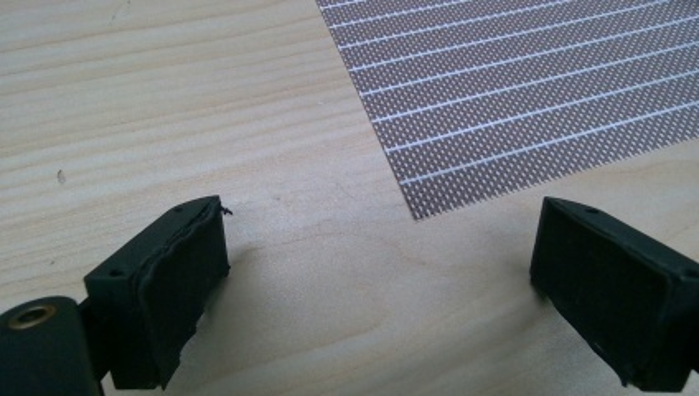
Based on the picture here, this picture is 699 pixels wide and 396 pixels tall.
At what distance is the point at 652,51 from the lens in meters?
0.137

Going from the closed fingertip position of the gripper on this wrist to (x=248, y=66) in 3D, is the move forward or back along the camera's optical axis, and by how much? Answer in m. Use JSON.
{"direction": "forward", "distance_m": 0.021}

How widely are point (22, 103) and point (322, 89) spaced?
0.107m

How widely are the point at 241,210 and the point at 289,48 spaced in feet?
0.230

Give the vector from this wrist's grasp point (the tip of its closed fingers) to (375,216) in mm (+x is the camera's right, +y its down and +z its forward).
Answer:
(-2, -2, -7)

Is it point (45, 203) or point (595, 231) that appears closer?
point (595, 231)

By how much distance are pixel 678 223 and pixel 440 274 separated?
0.074 metres

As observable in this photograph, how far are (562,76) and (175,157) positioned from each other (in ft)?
0.460

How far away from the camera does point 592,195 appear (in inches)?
4.31

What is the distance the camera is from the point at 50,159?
116 mm

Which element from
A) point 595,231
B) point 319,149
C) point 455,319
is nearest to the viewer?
point 595,231

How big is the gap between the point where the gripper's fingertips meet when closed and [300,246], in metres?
0.027

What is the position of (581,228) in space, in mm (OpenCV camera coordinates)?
(47, 6, 73)

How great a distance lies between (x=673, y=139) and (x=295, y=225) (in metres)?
0.128

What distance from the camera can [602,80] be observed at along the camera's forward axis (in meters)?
0.131

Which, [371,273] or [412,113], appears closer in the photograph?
[371,273]

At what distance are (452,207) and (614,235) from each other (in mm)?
45

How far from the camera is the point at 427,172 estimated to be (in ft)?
0.371

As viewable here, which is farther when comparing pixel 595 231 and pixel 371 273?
pixel 371 273

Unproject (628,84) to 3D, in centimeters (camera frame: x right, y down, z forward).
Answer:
(10.2, -4.1, 13.0)

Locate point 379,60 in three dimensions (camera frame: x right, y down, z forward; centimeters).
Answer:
(1.2, -5.2, 13.6)

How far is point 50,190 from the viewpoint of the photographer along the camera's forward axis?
111 mm

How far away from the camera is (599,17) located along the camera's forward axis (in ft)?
0.481

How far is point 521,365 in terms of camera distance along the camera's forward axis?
88mm

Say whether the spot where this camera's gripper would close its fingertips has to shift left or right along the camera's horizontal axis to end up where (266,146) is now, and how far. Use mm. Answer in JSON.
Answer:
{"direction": "left", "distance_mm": 37}

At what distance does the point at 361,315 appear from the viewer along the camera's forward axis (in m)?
0.094

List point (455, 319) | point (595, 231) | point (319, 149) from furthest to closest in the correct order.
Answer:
point (319, 149)
point (455, 319)
point (595, 231)
